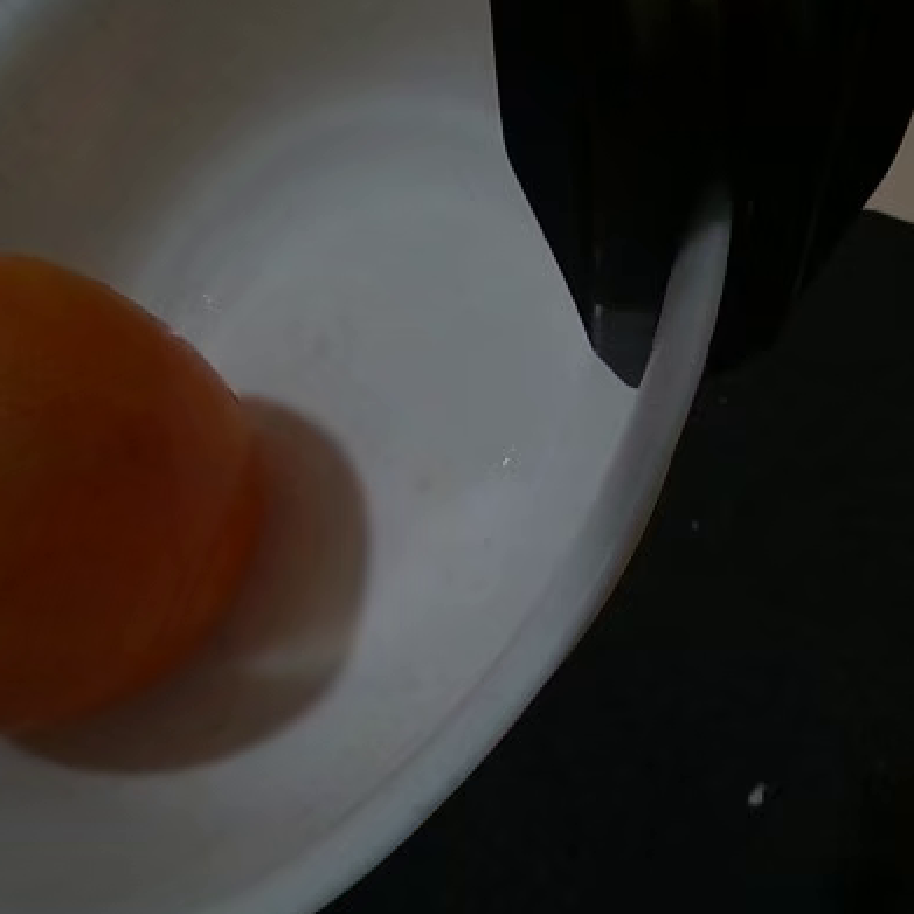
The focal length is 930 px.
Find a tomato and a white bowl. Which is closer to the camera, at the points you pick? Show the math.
Tomato: pixel (59, 499), depth ~ 11.3 cm
White bowl: pixel (225, 111), depth ~ 16.4 cm
Comparison: 11.3 < 16.4
Closer: tomato
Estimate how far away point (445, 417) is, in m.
0.136
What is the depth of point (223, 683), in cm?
13.3
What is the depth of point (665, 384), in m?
0.076
